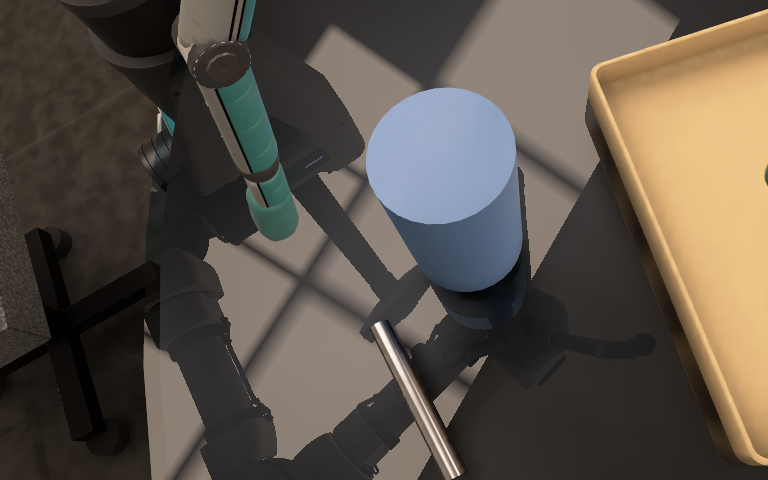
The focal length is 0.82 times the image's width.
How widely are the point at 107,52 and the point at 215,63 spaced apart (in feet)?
1.897

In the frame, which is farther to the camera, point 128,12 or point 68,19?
point 68,19

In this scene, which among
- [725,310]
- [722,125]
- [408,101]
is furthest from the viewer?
[722,125]

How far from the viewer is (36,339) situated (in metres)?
0.770

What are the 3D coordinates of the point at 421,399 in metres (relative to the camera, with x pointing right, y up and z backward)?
(0.020, -0.084, -0.335)

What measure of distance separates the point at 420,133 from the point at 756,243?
193mm

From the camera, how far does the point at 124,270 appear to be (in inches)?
51.40

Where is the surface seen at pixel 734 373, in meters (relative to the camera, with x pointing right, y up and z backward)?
(0.173, -0.066, -0.313)

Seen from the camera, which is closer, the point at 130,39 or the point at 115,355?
the point at 130,39

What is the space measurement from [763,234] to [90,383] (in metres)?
1.149

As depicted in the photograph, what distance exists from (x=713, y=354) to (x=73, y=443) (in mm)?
1219

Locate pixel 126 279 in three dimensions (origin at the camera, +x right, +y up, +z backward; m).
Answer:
(-0.482, -0.074, -1.191)

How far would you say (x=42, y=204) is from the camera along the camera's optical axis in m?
1.410

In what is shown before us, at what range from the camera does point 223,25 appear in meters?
0.138

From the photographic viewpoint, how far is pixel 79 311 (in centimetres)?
119.2

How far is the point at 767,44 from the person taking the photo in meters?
0.364

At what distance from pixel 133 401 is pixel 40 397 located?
8.17 inches

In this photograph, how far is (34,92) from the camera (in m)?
1.527

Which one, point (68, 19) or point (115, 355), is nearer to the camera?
point (115, 355)

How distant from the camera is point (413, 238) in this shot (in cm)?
28.9

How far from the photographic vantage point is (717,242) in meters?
0.335

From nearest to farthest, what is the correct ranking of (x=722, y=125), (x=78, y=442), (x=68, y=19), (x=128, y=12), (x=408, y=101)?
(x=408, y=101) < (x=722, y=125) < (x=128, y=12) < (x=78, y=442) < (x=68, y=19)

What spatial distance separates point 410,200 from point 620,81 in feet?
0.611
